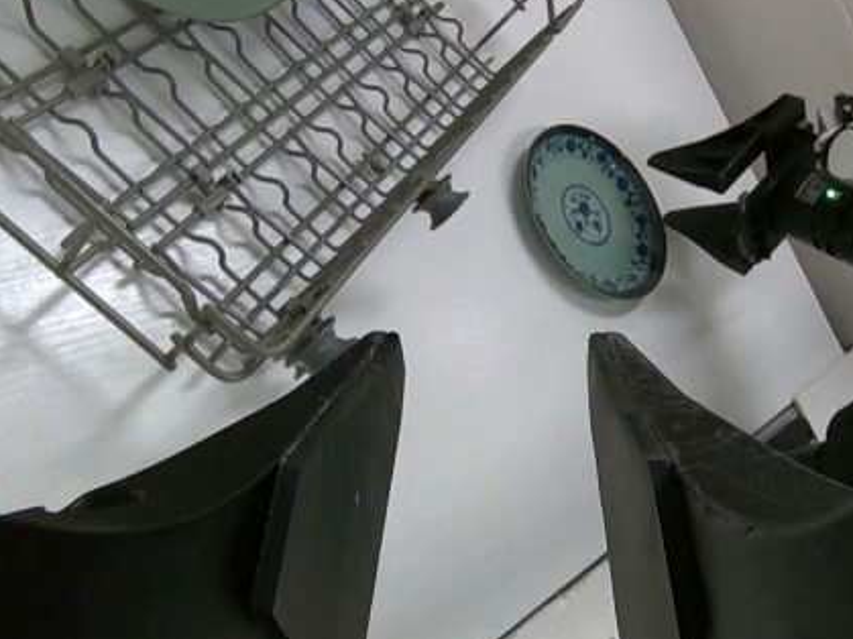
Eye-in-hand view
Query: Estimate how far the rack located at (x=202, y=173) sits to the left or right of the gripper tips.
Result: 161 mm left
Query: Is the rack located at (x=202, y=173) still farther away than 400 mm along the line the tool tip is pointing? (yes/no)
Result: no
